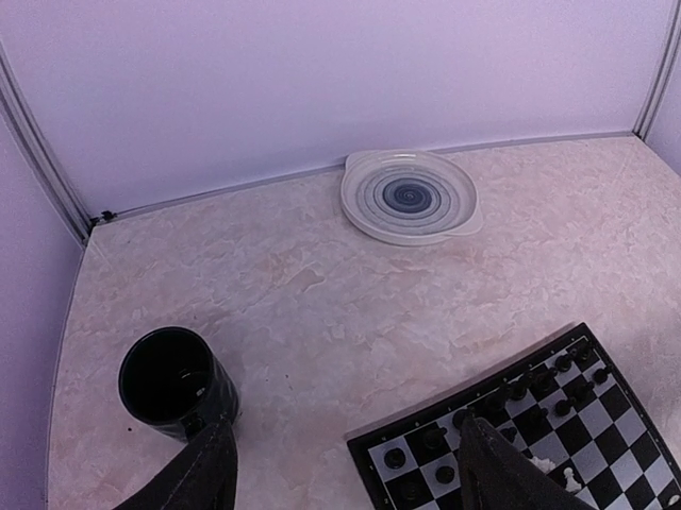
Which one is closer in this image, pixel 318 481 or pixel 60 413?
pixel 318 481

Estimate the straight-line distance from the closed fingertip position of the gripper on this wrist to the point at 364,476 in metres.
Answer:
0.224

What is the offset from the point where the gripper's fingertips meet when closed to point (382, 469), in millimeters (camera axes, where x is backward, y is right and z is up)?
(-183, 33, -127)

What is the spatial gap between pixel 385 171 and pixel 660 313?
43.9 centimetres

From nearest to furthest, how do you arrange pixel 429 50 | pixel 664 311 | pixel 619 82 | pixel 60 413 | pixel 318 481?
pixel 318 481
pixel 60 413
pixel 664 311
pixel 429 50
pixel 619 82

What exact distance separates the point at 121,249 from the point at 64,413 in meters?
0.252

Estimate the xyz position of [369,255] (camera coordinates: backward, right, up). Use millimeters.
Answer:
(-451, 33, 0)

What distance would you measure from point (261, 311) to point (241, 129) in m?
0.277

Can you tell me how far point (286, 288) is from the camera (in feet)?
1.400

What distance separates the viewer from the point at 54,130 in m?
0.423

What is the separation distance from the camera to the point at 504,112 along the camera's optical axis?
59.1cm

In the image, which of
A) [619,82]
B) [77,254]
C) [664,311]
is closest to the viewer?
[664,311]

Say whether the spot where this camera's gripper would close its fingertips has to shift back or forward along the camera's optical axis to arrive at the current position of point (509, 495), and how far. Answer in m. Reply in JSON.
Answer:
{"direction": "back", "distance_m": 0.034}

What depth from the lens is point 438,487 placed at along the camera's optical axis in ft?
0.859

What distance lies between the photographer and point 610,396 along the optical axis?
0.952 ft

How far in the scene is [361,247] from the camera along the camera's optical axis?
462 mm

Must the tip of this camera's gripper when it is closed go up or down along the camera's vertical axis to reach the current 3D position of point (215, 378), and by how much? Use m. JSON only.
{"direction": "down", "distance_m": 0.045}

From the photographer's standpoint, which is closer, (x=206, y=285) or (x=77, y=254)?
(x=206, y=285)

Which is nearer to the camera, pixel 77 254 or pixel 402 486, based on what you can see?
pixel 402 486

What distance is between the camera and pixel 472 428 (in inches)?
3.34

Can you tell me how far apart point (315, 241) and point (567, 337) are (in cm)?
31.8

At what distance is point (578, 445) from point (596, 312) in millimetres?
175

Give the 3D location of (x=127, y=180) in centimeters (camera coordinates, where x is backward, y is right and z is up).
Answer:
(-52.7, -34.3, 12.1)

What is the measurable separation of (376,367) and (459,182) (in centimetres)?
29.8

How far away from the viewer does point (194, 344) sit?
0.992ft

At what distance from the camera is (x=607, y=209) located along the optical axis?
0.487m

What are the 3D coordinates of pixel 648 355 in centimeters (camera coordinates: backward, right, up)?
(-32.7, 35.9, -11.7)
